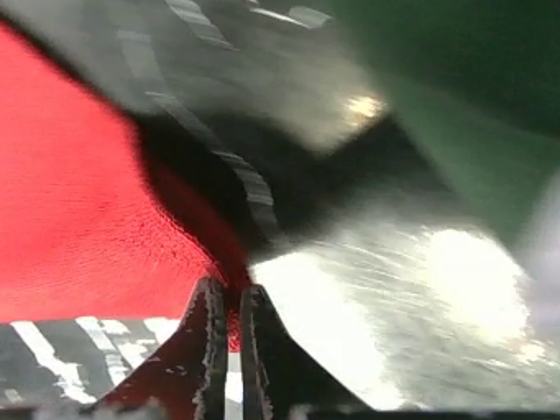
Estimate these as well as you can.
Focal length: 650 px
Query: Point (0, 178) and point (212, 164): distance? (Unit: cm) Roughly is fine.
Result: 8
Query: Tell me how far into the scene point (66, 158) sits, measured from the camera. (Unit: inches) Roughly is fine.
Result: 8
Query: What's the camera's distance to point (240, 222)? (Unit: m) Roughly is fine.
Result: 0.18
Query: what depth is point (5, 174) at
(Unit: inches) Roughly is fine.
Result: 8
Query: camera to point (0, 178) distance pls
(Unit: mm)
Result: 209
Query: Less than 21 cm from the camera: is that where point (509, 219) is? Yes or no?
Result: Yes
